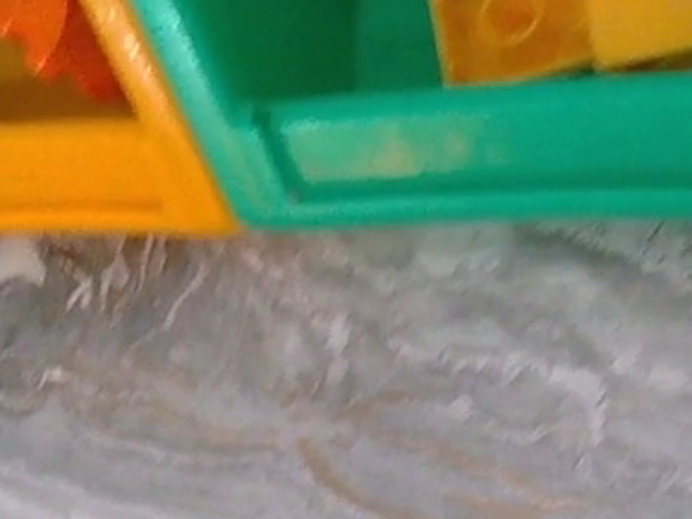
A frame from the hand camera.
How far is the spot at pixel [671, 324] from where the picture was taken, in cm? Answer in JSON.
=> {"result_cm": 19.1}
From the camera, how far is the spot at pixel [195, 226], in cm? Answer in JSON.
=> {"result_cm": 21.2}
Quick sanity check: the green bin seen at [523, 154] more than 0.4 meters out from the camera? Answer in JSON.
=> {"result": false}
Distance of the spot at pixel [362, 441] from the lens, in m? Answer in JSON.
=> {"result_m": 0.220}
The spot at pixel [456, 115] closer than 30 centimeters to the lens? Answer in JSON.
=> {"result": true}
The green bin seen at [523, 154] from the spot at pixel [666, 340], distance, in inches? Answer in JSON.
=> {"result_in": 2.1}
